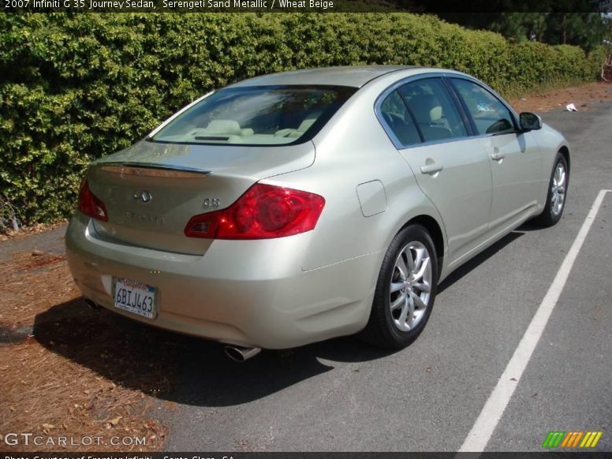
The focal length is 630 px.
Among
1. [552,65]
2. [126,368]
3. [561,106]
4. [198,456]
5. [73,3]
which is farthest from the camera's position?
[552,65]

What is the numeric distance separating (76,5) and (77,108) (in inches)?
40.8

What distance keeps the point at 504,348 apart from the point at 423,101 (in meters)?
1.72

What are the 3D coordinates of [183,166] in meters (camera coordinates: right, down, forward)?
(-0.62, -0.32, 3.20)

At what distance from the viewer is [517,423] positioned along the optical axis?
3.05m

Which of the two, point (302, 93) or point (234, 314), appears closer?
point (234, 314)

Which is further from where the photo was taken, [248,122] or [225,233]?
[248,122]

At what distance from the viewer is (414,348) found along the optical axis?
3874 mm

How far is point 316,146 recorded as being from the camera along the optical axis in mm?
3382

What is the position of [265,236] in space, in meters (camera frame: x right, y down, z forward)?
(-0.19, 0.04, 2.98)

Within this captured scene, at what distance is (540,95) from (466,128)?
2387 cm

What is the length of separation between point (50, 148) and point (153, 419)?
4171 mm

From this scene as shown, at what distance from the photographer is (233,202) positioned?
3.02 meters

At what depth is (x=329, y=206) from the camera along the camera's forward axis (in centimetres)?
314

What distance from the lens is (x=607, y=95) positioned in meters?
27.7

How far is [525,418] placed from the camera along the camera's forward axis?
308cm

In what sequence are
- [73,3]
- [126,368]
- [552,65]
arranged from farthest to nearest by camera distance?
[552,65], [73,3], [126,368]

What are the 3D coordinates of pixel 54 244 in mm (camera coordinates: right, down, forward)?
(-2442, 142, 6142)

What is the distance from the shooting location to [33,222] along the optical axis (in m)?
6.56

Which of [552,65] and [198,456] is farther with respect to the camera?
[552,65]

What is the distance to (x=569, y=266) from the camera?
5268mm

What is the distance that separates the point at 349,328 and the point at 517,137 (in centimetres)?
275

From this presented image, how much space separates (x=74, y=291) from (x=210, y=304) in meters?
2.32
